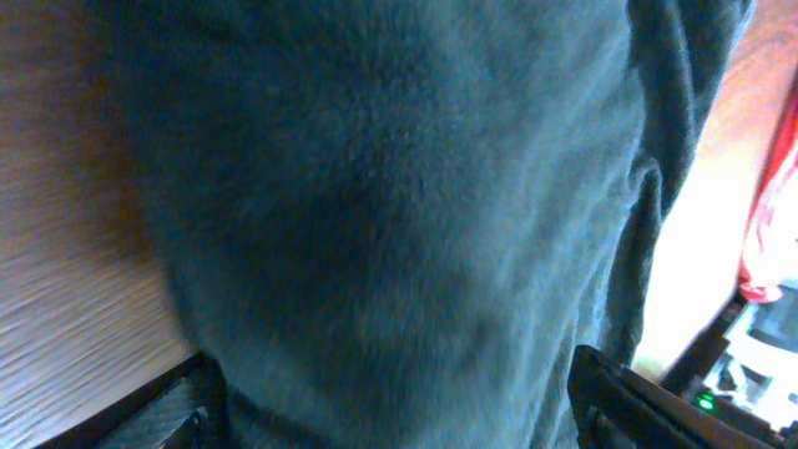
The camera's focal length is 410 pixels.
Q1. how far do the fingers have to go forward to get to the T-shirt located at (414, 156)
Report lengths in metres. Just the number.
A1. 0.040

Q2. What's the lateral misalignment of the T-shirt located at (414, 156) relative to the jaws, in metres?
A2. right by 0.005

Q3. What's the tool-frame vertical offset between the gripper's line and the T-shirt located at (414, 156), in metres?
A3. up by 0.040

